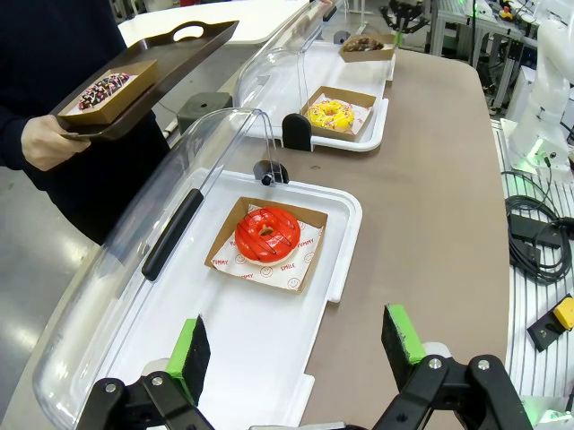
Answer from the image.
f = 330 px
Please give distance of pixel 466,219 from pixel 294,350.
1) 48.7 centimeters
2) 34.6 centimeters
2) 34.6 centimeters
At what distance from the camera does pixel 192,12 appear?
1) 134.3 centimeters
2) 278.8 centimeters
1) 134.3 centimeters
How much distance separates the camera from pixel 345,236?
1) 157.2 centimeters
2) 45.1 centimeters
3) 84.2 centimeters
2) 45.1 centimeters
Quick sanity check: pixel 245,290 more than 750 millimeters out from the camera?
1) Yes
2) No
2) No
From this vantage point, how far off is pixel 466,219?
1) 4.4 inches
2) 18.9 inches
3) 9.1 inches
2) 18.9 inches
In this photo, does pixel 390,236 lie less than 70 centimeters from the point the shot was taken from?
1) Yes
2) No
1) Yes
